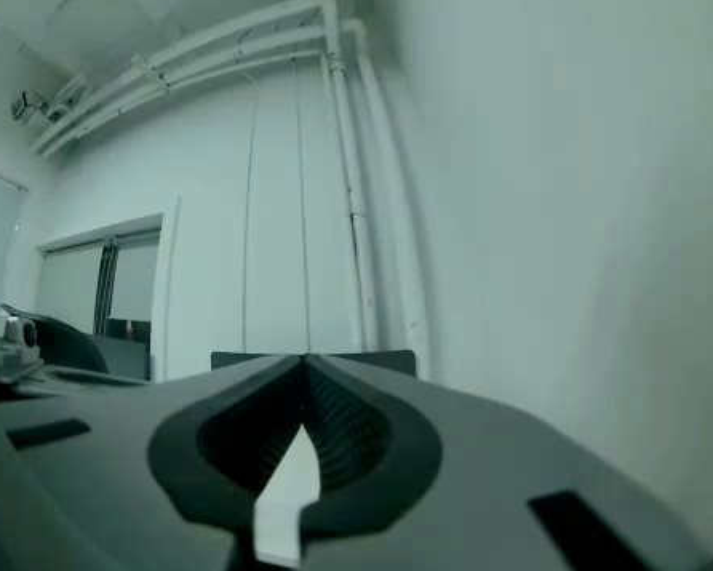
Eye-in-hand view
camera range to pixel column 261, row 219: 109.8 cm
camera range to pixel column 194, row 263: 108.7 cm
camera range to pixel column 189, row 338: 103.7 cm
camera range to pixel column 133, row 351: 96.0 cm
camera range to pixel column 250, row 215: 110.4 cm
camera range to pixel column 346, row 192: 102.1 cm
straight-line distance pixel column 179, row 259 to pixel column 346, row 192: 94.9 cm
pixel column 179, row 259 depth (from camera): 109.2 cm
